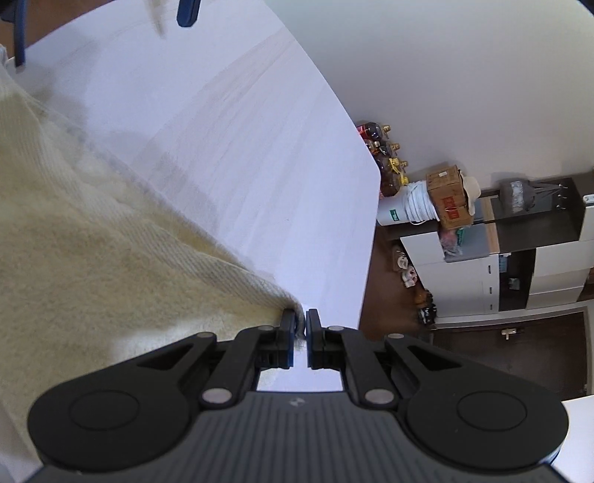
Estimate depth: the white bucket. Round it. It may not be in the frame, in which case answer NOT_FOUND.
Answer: 6 ft from the camera.
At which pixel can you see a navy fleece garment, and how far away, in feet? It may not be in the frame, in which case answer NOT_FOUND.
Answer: NOT_FOUND
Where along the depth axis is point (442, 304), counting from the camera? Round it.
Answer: It's 9 ft away.
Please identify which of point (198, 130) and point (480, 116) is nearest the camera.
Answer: That would be point (198, 130).
